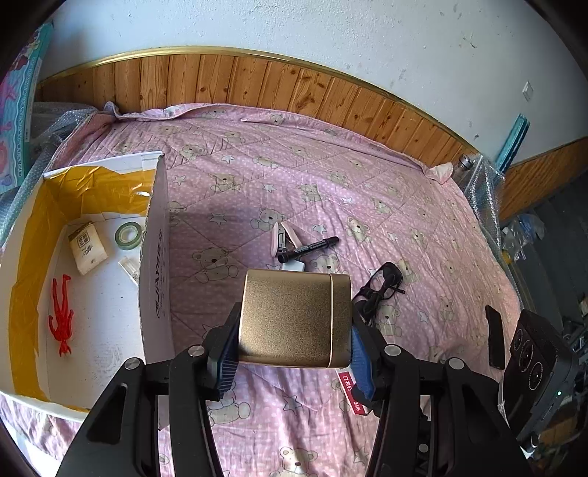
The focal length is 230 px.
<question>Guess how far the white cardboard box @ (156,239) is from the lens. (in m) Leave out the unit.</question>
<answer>0.207</answer>
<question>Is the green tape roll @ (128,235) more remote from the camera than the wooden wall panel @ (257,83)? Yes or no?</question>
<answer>no</answer>
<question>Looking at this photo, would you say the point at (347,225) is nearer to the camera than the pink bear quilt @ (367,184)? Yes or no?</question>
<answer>yes</answer>
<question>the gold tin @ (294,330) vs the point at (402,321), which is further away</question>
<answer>point at (402,321)</answer>
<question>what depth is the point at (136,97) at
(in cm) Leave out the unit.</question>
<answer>43.1</answer>
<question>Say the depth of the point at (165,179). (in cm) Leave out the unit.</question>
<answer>26.5</answer>
